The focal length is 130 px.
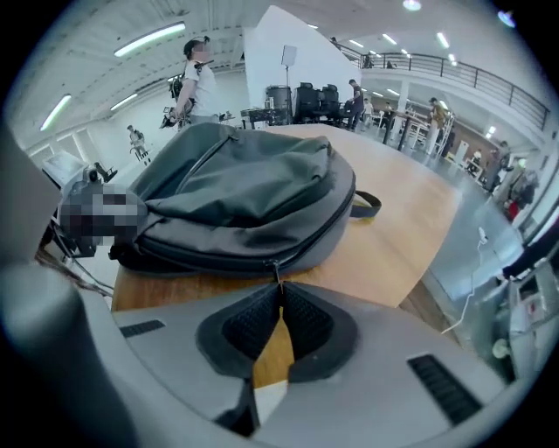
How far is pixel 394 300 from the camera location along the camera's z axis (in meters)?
0.124

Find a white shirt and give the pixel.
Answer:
(199, 80)

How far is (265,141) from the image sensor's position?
0.279 meters

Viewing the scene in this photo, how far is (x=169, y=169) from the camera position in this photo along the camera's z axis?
0.747 feet

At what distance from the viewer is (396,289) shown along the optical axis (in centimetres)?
13.3

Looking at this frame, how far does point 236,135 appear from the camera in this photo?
272 millimetres

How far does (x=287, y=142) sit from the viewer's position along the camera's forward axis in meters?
0.277

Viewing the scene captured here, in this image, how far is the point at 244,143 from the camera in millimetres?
273

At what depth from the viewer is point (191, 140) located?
0.245m
